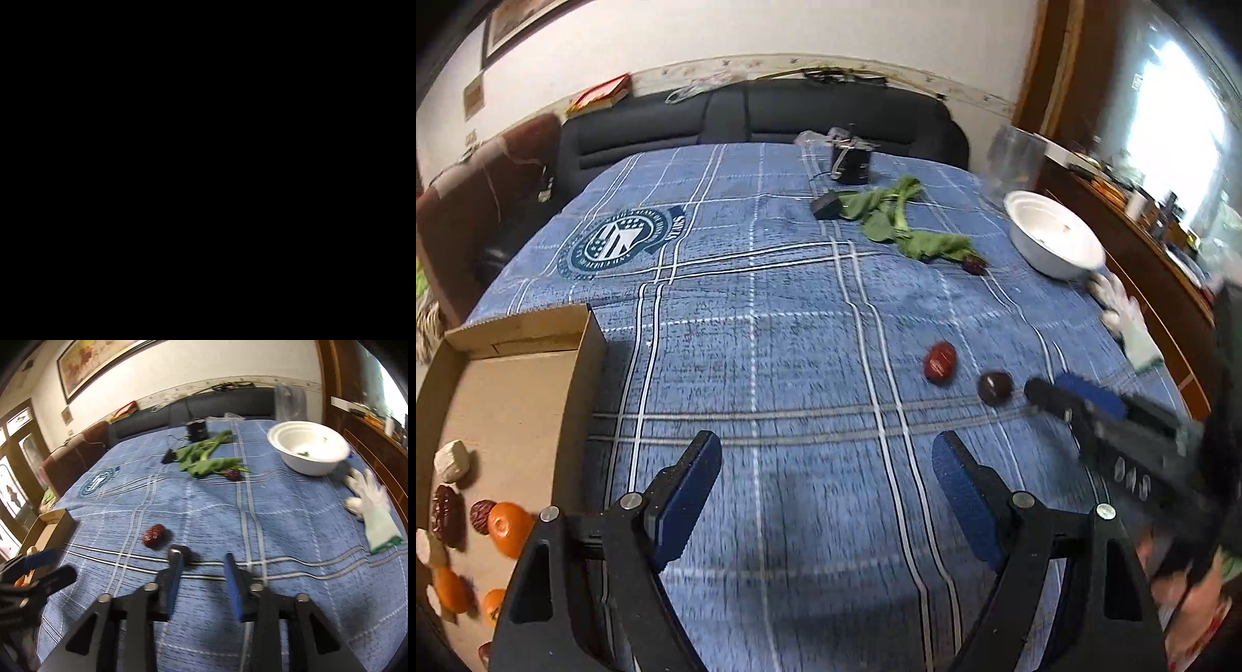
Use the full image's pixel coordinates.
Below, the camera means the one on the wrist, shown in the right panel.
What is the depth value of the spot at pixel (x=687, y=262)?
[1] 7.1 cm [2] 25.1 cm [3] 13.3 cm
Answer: 2
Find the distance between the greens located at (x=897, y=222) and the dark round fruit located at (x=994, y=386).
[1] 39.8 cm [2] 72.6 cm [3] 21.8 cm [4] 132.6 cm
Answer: 3
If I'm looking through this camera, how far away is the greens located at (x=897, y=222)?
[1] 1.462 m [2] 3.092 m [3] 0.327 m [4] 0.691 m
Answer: 3
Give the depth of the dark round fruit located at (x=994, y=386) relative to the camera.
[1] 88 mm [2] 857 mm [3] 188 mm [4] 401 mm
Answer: 3
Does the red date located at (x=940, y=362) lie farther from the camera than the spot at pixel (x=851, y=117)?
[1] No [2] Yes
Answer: 1
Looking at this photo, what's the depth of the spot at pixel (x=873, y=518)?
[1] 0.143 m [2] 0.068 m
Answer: 1
